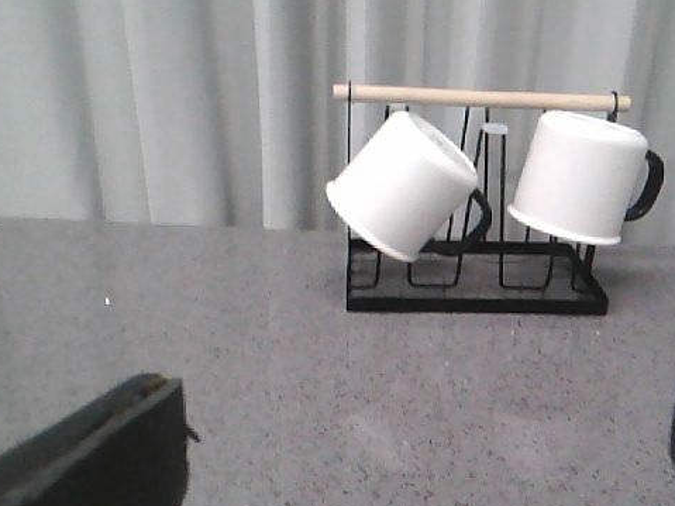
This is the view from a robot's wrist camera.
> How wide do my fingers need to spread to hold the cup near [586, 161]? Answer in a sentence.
Width-wise, the cup near [586, 161] comes in at 9.0cm.
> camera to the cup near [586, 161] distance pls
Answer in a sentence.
The z-distance from the camera to the cup near [586, 161] is 50.9cm.
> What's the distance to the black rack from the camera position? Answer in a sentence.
The black rack lies at roughly 65.3cm from the camera.
